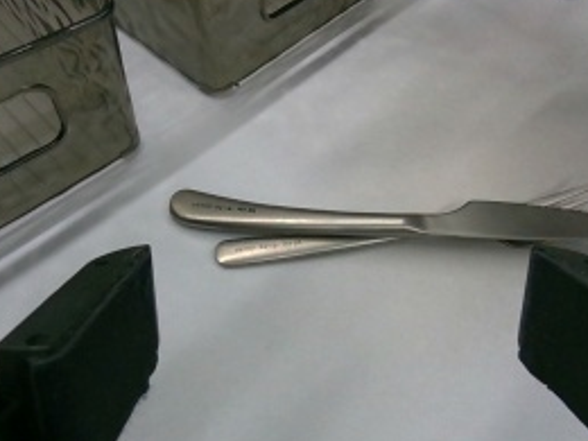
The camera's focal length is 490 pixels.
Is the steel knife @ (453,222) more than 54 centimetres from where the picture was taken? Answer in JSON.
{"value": false}
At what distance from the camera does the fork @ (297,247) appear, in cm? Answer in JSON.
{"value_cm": 21.8}
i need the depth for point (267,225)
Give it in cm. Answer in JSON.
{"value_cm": 22.0}
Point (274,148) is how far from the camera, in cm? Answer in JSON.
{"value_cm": 25.2}
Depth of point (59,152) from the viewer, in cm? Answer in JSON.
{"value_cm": 20.5}
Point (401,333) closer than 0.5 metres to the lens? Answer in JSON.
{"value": true}
